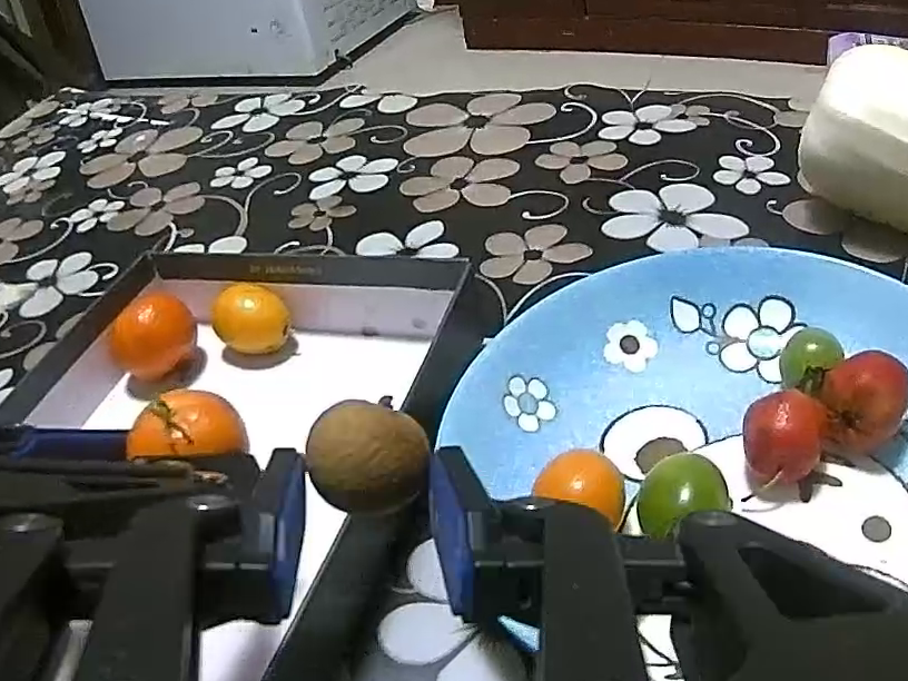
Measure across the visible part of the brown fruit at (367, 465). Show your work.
Physical size ~ 2.0 cm
Opposite edges: (367, 402), (367, 511)
Apparent size = 511 - 402 = 109 px
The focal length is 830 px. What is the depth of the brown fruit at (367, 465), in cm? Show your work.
Distance from the camera = focal length * physical size / apparent size = 830 * 2.0 / 109 = 15.2 cm
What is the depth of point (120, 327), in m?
0.37
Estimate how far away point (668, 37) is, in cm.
168.0
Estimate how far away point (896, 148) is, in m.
0.31
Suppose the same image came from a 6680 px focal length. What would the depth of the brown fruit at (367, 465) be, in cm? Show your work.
Distance from the camera = focal length * physical size / apparent size = 6680 * 2.0 / 109 = 122.6 cm
